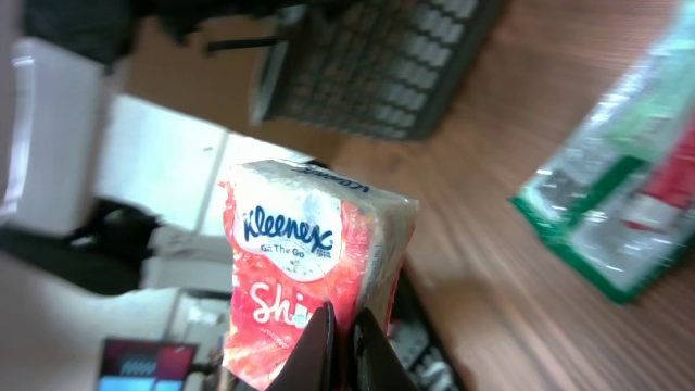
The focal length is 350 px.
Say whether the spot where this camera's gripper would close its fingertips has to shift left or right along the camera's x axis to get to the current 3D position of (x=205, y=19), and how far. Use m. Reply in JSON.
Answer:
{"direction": "left", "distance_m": 0.105}

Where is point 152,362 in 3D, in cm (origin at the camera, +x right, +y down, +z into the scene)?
(-91.0, 79.5, 165.9)

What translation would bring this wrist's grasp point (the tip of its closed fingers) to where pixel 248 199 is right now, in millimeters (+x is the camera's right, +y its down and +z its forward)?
(-28, -34, 10)

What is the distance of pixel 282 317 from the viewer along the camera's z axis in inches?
4.02

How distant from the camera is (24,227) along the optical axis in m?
0.312

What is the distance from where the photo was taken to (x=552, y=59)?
0.406 m

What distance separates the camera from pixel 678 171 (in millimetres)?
241

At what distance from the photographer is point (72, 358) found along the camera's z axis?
3068 millimetres

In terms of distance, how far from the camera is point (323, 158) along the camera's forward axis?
0.974 m

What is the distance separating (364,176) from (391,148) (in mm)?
107

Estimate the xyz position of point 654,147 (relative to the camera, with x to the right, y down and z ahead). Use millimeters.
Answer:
(232, -36, 260)

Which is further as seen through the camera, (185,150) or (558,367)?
(185,150)

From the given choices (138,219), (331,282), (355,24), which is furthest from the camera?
(355,24)

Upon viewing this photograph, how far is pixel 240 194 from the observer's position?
0.106m

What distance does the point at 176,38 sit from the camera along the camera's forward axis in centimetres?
26.7

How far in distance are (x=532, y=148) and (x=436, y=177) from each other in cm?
16.7

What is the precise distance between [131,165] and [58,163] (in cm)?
231.5

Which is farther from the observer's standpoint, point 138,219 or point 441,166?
point 441,166

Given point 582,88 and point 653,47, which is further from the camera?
point 582,88

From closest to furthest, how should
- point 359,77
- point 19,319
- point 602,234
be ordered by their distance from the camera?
point 602,234 < point 359,77 < point 19,319

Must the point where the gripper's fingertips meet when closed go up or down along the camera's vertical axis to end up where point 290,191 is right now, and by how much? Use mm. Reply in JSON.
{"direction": "up", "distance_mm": 36}

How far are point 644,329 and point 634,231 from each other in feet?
0.244

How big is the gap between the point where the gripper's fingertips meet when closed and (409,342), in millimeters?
434

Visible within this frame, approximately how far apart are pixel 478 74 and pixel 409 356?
16.36 inches

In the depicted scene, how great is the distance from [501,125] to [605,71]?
0.126 metres

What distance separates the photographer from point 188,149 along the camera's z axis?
2327 mm

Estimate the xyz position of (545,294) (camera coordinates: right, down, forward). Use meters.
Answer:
(0.199, 0.098, 0.344)
